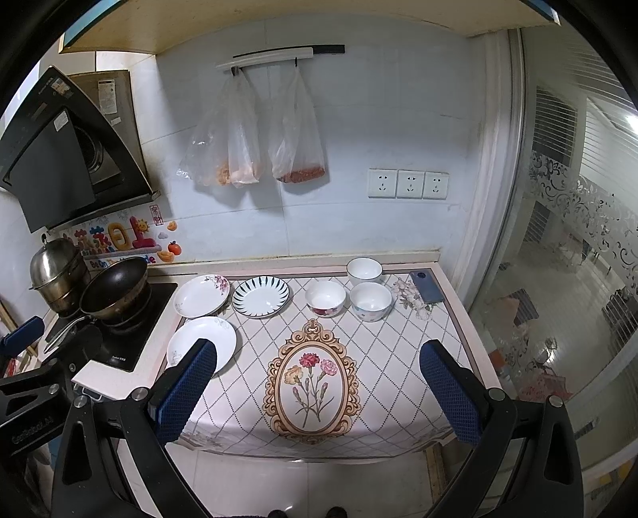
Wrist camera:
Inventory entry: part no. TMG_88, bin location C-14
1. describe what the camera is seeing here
A fisheye view of a kitchen corner with dishes on a floral-patterned table cover, a stove with cookware on the left, a glass door on the right, and two gripper arms reaching in from below.
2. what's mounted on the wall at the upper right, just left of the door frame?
It's a row of three white power outlets.
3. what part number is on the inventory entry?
The part number is TMG_88.
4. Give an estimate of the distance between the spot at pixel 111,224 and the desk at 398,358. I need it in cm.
113.2 cm.
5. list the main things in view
plates, bowls, patterned tablecloth, pan, stacked metal pots, stove, range hood, hanging plastic bags, wall outlets, glass door, gripper jaws
